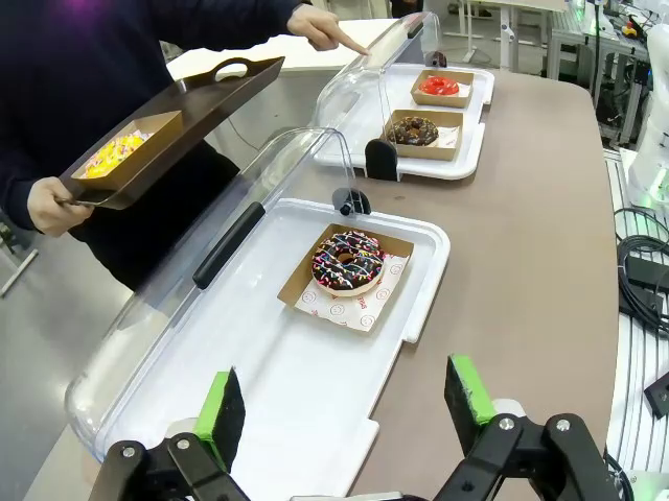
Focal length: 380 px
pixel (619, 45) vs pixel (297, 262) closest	pixel (297, 262)
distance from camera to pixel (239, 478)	347 mm
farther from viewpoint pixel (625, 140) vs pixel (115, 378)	pixel (625, 140)
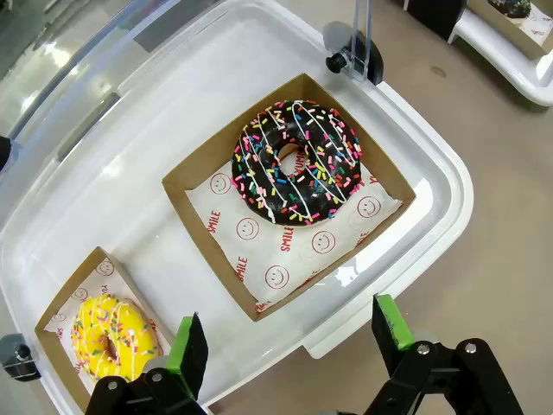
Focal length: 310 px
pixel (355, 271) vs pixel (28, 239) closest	pixel (355, 271)
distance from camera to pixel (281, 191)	209 mm
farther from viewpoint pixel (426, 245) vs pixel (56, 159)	pixel (56, 159)
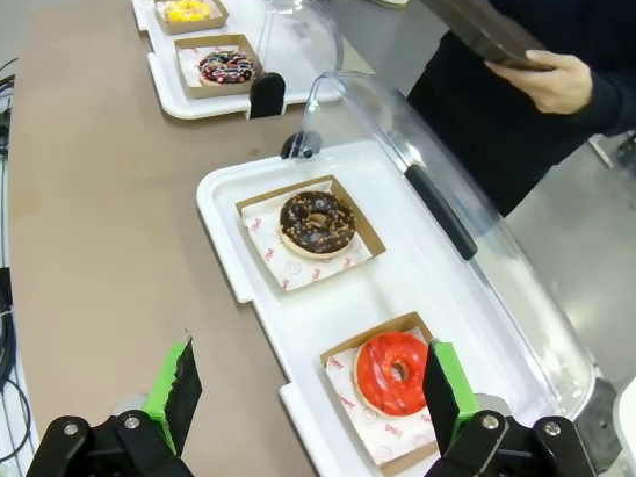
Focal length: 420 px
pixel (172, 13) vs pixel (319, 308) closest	pixel (319, 308)
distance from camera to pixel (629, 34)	417 mm
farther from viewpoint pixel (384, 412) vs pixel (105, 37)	pixel (105, 37)
